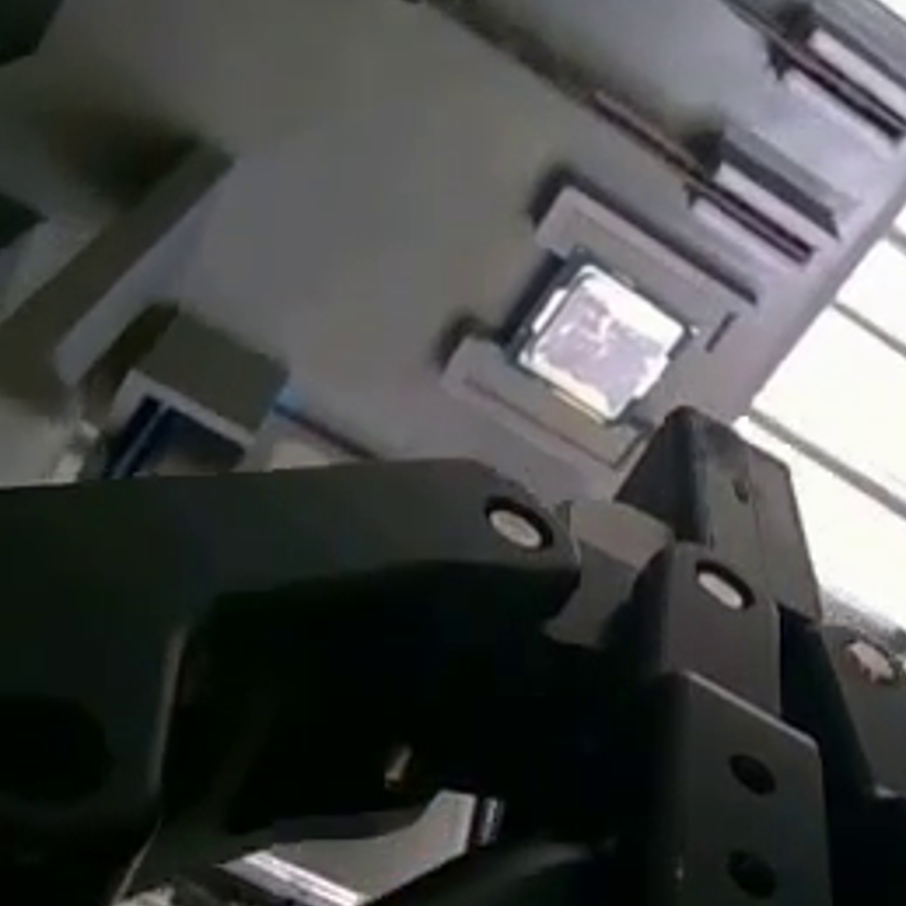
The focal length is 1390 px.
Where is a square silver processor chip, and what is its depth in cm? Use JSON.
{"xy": [599, 344], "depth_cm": 35.2}
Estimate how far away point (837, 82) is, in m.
0.322
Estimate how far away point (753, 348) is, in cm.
36.2
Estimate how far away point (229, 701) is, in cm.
9.3
